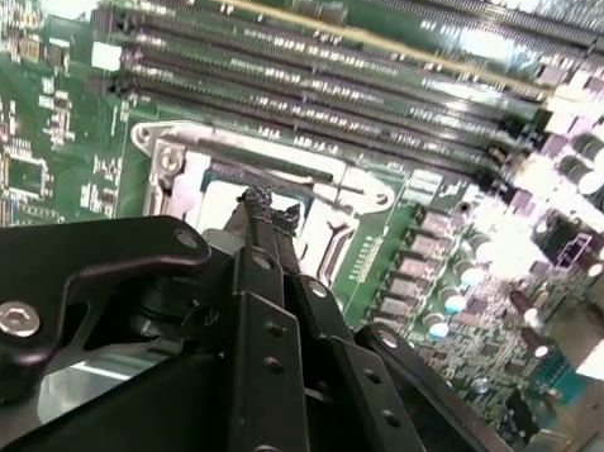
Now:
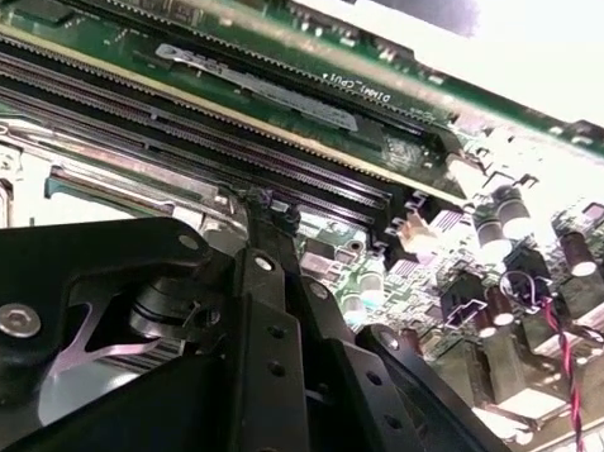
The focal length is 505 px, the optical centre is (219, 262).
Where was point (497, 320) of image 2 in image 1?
[602, 255]
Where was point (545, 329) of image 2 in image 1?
out of view
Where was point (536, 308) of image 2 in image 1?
out of view
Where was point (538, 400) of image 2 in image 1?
out of view
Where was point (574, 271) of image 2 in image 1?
out of view
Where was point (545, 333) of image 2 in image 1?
out of view
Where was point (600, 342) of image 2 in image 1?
out of view
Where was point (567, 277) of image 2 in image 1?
out of view
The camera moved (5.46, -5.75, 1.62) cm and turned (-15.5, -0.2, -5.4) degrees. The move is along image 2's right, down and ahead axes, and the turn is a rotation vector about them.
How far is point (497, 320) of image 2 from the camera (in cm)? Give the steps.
Same point in image 1: (602, 255)
Lens distortion: too large to triangulate
Estimated depth: about 16.2 cm
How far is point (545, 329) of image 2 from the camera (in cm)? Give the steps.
Same point in image 1: out of view, so can't triangulate
Estimated depth: about 16.3 cm
